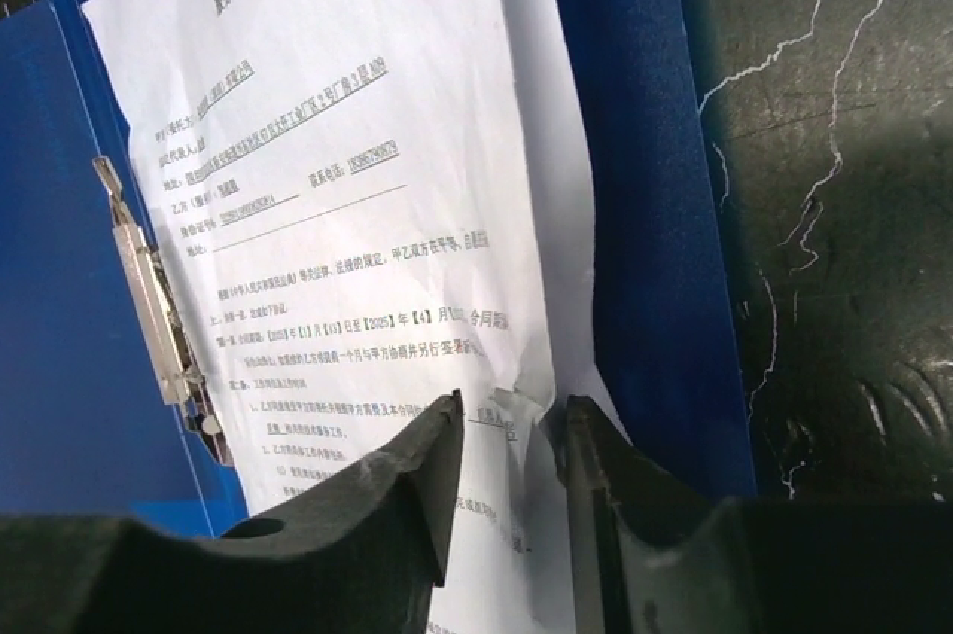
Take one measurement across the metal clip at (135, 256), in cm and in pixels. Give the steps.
Actual size ≈ 12.4 cm
Edges: (100, 157), (199, 435)
Size in pixels = √((199 - 100)² + (435 - 157)²) = 295 px
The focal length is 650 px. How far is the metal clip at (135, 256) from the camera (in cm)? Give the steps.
Distance from the camera = focal length × actual size / size in pixels = 650 × 12.4 / 295 = 27.3 cm
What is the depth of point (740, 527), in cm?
4.0
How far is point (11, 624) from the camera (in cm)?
3.2
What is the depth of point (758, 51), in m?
0.150
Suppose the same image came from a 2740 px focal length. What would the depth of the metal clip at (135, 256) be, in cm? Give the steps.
Distance from the camera = focal length × actual size / size in pixels = 2740 × 12.4 / 295 = 115.2 cm
